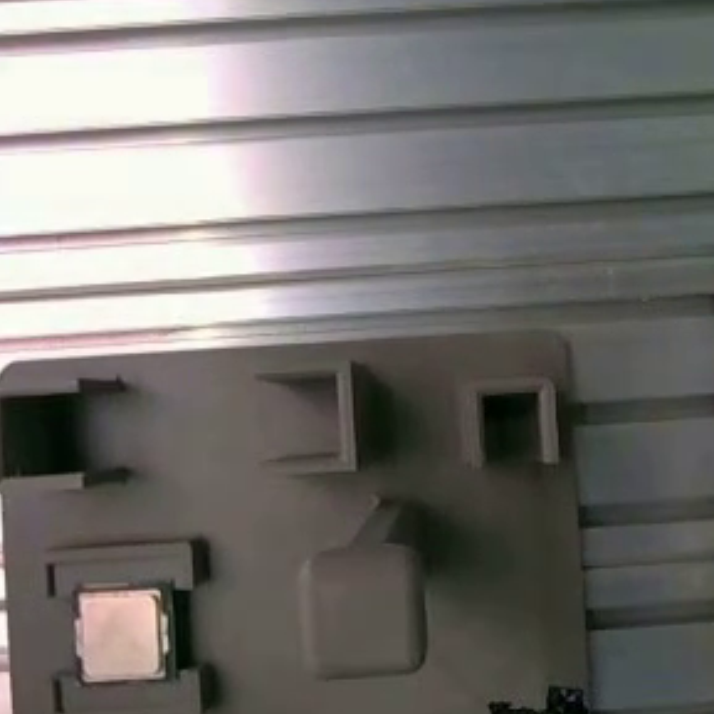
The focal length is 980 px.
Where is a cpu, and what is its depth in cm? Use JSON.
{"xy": [124, 633], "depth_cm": 35.6}
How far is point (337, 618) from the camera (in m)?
0.233
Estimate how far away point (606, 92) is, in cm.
38.8
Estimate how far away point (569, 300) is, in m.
0.385
